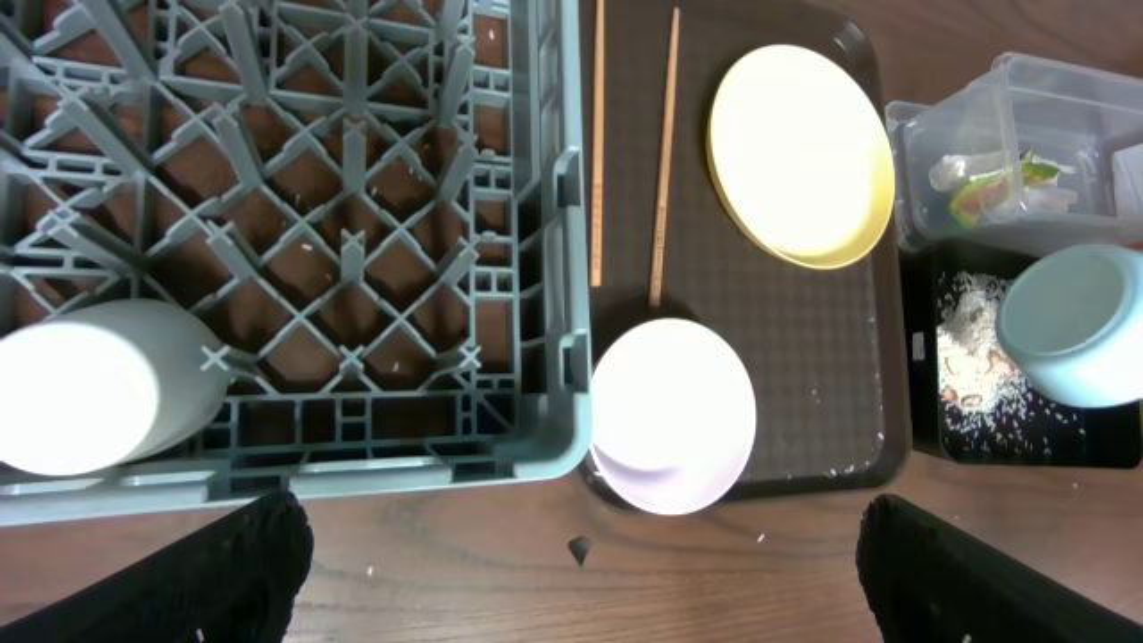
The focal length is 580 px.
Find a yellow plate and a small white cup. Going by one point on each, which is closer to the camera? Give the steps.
Yellow plate: at (799, 154), depth ~ 47.8 cm
Small white cup: at (109, 392), depth ~ 21.4 cm
Compare the depths: 21.4 < 47.8
Closer to the camera: small white cup
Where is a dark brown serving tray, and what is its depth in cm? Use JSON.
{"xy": [811, 324], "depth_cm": 46.5}
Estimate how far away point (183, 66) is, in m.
0.32
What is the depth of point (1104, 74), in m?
0.49
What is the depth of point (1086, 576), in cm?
55.4
